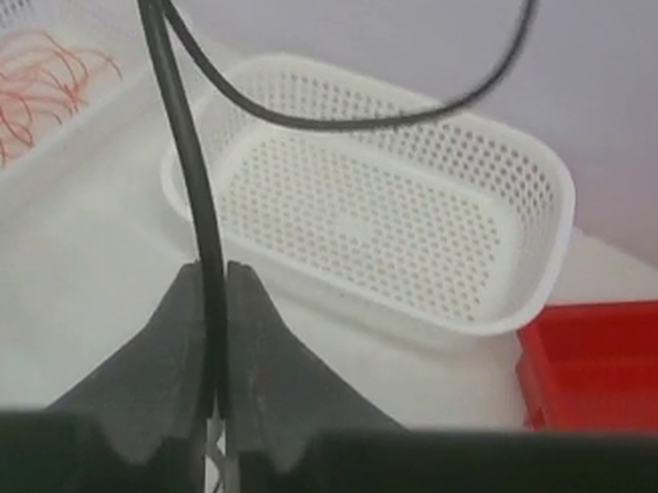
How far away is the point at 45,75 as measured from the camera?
85.6 cm

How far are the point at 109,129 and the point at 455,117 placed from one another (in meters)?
0.347

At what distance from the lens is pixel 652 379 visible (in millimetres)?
731

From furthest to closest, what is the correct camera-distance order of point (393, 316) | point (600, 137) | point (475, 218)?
1. point (475, 218)
2. point (600, 137)
3. point (393, 316)

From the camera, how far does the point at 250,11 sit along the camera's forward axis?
0.860m

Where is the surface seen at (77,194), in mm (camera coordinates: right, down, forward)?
(-257, -53, 775)

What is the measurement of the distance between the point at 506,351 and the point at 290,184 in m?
0.262

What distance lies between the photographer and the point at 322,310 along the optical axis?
0.726m

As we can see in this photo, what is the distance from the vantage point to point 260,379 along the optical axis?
0.300 feet

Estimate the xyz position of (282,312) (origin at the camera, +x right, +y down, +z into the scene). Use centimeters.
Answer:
(-4.4, 6.1, 72.9)

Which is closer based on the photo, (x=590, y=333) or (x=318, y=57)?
(x=590, y=333)

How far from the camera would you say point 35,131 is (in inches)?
31.69

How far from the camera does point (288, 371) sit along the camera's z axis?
3.74 inches

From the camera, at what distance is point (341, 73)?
797 millimetres

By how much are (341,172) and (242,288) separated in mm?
705

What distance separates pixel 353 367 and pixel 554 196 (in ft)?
0.802

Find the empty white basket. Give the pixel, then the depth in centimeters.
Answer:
[379,202], 81.1 centimeters

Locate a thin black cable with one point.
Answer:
(184,111)

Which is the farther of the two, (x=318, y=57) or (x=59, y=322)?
(x=318, y=57)
